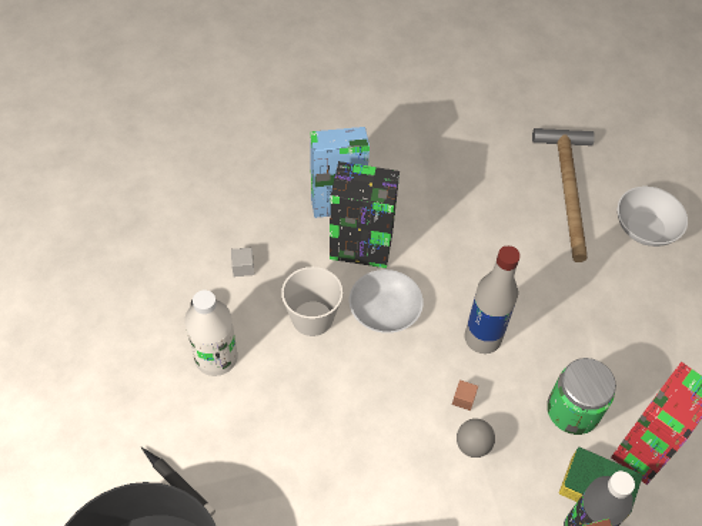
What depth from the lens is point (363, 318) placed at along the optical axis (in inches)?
54.46

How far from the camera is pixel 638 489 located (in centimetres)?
120.9

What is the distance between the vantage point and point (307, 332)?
4.476ft

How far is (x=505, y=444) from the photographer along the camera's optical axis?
128.4cm

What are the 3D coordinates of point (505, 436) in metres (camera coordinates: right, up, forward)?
(0.228, -0.256, 1.290)

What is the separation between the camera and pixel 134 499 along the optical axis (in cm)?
116.0

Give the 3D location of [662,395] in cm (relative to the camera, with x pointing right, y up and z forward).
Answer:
(41.3, -17.6, 114.4)

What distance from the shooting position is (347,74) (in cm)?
168.9

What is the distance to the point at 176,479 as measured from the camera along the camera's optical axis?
4.033 ft

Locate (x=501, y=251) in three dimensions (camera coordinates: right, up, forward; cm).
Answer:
(20.4, 1.6, 119.3)

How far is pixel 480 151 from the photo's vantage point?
159.5 centimetres

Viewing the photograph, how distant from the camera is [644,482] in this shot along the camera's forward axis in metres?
1.252
